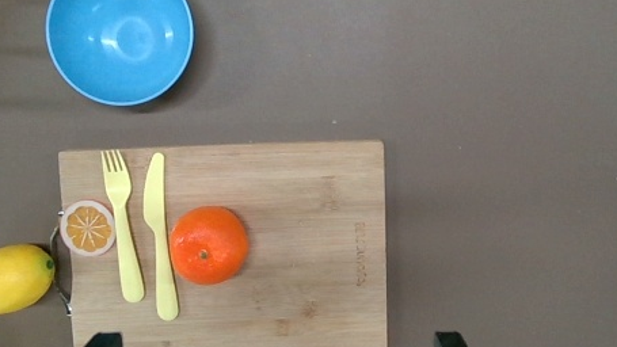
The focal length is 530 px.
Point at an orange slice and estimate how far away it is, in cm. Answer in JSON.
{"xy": [87, 227], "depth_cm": 53.2}
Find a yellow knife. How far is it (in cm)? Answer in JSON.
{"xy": [153, 187], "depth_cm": 53.3}
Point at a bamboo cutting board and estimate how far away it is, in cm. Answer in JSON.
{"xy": [304, 302], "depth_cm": 54.9}
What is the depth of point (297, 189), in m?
0.54
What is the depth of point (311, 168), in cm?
53.7
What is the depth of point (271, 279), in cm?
54.6
